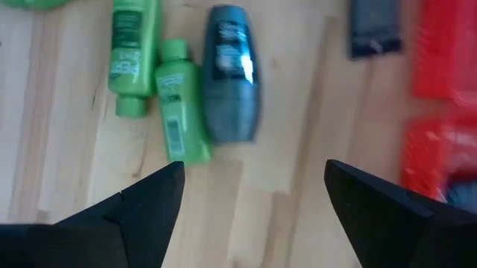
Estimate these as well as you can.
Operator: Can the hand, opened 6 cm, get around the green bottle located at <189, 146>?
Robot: Yes.
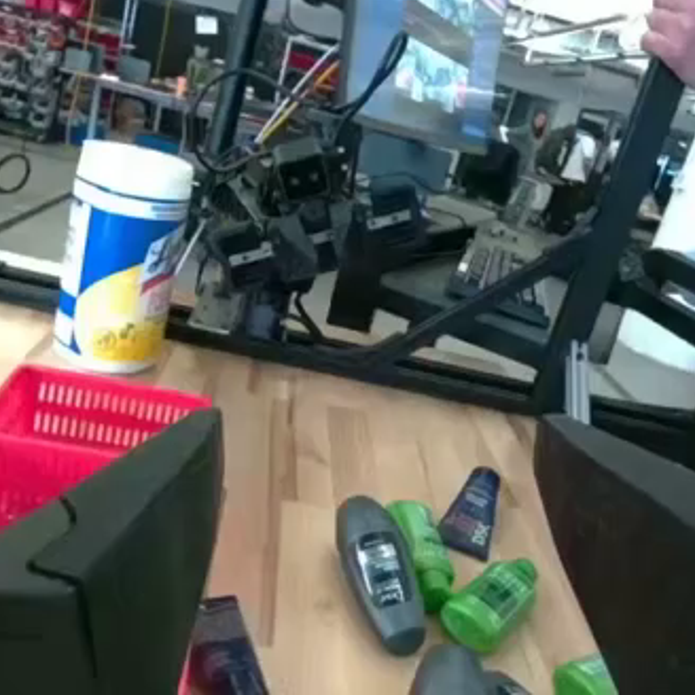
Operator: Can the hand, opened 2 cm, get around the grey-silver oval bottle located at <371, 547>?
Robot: No.
